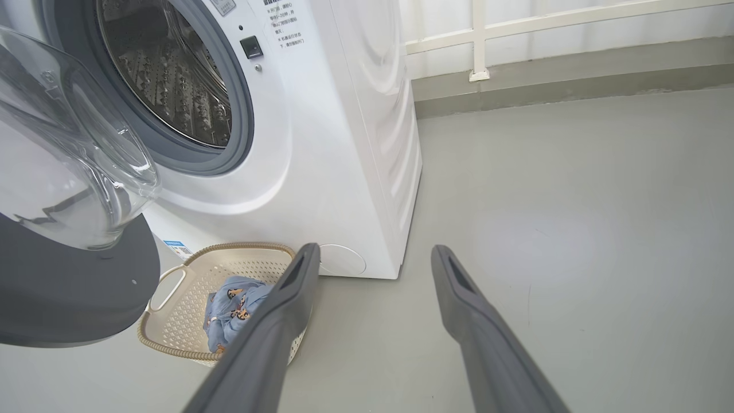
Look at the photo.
Is pixel 117,77 less than 29 centimeters away from where the picture was taken? No
Say which is more distant from the camera: pixel 81,49 or the basket at 172,287. basket at 172,287
Please tell me whether pixel 106,330 or pixel 640,16 is farther from the camera. pixel 640,16
checking depth order, pixel 99,26 or pixel 502,16 nearer the camera? pixel 99,26
Would pixel 373,392 be more than 60 centimeters from the camera in this shot? No
What's the distance between pixel 373,392 and the basket at 172,287? Use cm. Roughly is fine. Digits only. 43
